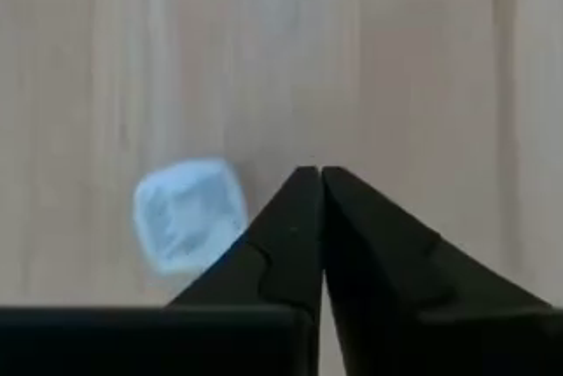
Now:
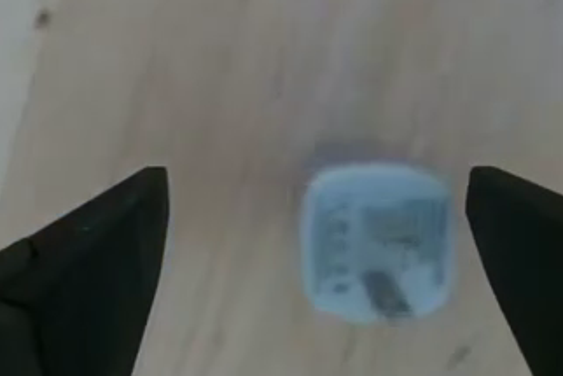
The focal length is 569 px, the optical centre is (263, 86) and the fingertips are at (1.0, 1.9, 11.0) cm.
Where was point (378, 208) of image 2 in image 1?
[182, 191]
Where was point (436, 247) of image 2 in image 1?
[227, 203]
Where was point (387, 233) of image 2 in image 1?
[191, 204]
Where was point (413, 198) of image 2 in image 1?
[203, 177]
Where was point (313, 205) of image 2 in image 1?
[139, 202]
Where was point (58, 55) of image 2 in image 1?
out of view
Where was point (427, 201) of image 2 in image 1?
[212, 176]
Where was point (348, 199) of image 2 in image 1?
[160, 191]
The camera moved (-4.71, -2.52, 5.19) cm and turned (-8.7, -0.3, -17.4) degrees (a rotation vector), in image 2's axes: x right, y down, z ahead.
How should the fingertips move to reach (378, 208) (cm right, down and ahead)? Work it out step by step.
Match in image 1: (182, 191)
Lens distortion: small
With the camera's turn undone = (182, 191) rotated by (8.7, 0.3, 17.4) degrees = (172, 77)
Parallax in x = 172 - 378 = -206 px
Pixels from centre = 172 - 263 = -91 px
Depth = (focal length * move right - pixels from centre * move ahead) / parallax = (569 * (-4.71) - (-91) * 5.19) / (-206) = (-2679.99 - (-472.29)) / (-206) = -2207.7 / (-206) = 10.7 cm
Right of the camera = (x - centre x) * depth / focal length = (378 - 263) * 10.7 / 569 = 2.2 cm
Down from the camera = (y - centre y) * depth / focal length = (208 - 86) * 10.7 / 569 = 2.3 cm
From the fingertips = (right, down, depth) - fingertips = (2.2, 2.3, 10.7) - (1.0, 1.9, 11.0) = (1.2, 0.4, -0.3) cm
Is that point where the fingertips would close? yes
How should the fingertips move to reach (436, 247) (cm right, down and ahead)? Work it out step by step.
Match in image 1: (227, 203)
Lens distortion: small
With the camera's turn undone = (227, 203) rotated by (8.7, 0.3, 17.4) degrees = (211, 101)
Parallax in x = 211 - 436 = -225 px
Pixels from centre = 211 - 263 = -52 px
Depth = (focal length * move right - pixels from centre * move ahead) / parallax = (569 * (-4.71) - (-52) * 5.19) / (-225) = (-2679.99 - (-269.88)) / (-225) = -2410.11 / (-225) = 10.7 cm
Right of the camera = (x - centre x) * depth / focal length = (436 - 263) * 10.7 / 569 = 3.3 cm
Down from the camera = (y - centre y) * depth / focal length = (247 - 86) * 10.7 / 569 = 3.0 cm
From the fingertips = (right, down, depth) - fingertips = (3.3, 3.0, 10.7) - (1.0, 1.9, 11.0) = (2.3, 1.1, -0.3) cm
Is that point where the fingertips would close? maybe
